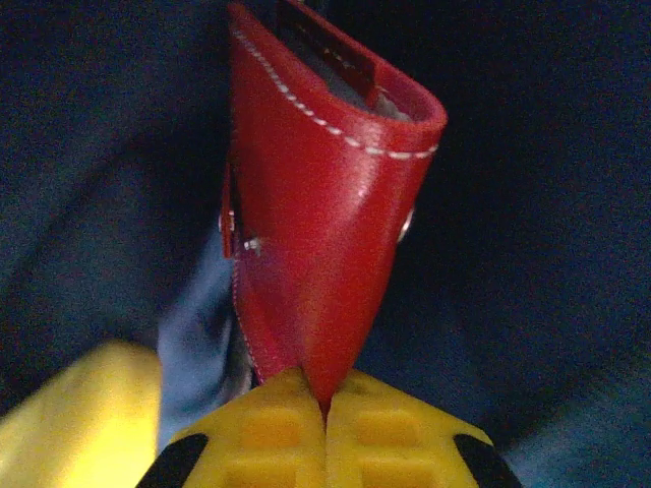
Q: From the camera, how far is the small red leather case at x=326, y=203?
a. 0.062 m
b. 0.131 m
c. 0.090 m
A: a. 0.062 m
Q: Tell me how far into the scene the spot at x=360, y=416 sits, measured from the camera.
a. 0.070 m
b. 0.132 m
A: a. 0.070 m
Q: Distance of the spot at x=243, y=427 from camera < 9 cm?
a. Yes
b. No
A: a. Yes
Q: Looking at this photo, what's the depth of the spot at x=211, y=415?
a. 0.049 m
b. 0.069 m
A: b. 0.069 m
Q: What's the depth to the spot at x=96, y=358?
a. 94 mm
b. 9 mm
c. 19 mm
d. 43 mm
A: a. 94 mm
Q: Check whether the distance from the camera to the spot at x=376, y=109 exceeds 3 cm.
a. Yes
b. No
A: a. Yes
